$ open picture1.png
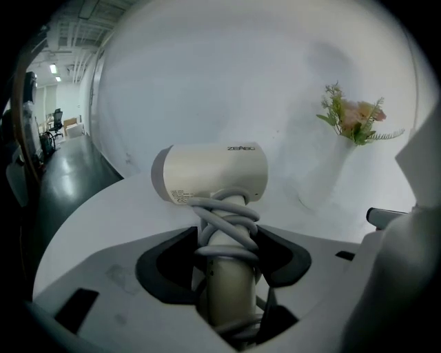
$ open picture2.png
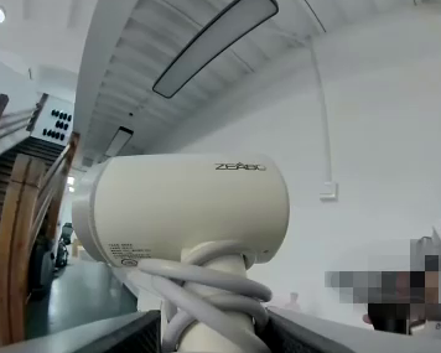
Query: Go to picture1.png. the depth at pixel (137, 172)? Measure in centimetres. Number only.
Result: 72.7
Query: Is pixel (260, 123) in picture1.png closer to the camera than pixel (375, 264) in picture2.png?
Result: yes
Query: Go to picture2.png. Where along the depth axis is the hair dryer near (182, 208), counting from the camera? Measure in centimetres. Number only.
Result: 10.9
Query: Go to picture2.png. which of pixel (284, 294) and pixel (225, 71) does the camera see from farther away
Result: pixel (225, 71)
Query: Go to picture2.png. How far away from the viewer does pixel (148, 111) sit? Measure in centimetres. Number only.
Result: 243.4
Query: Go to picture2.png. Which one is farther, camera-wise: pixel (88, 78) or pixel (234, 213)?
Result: pixel (88, 78)
